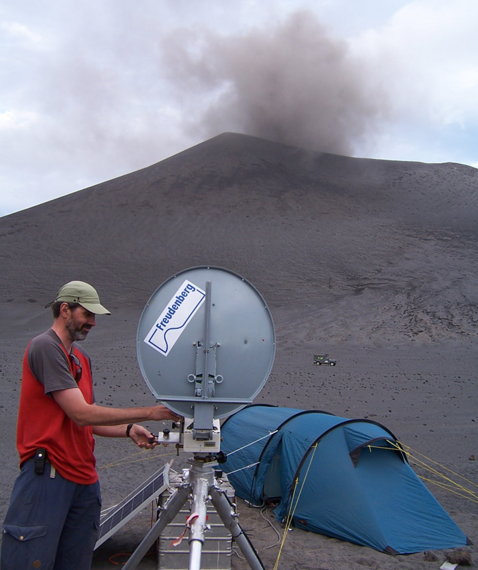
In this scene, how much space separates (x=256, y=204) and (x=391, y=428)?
43195 millimetres

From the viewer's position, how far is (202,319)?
233 cm

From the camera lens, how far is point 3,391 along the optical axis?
533 inches

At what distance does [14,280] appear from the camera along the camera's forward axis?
36562mm

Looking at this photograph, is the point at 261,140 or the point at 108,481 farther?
the point at 261,140

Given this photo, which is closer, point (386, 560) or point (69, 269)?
point (386, 560)

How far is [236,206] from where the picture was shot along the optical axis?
2050 inches

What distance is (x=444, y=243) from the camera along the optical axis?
45125mm

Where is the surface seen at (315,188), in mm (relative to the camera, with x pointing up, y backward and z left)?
(11732, -58656, -9295)

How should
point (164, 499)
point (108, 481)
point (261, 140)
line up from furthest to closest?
point (261, 140), point (108, 481), point (164, 499)

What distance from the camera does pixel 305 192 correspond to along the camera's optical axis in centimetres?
5666

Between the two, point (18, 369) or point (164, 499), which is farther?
point (18, 369)

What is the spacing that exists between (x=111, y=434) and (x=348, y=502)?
377 cm

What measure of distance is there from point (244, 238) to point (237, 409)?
42.9 meters

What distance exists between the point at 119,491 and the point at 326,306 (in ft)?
90.3

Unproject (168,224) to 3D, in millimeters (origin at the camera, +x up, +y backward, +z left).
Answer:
(6064, -48375, 7053)

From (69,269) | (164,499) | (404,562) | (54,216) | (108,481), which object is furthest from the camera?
(54,216)

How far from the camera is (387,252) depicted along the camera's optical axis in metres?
43.2

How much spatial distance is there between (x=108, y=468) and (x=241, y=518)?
2.56 m

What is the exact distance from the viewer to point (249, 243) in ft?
144

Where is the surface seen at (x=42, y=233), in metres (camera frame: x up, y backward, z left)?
(4.90, -45.81, 18.55)

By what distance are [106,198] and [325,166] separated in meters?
31.9

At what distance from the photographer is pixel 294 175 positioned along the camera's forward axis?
62625mm
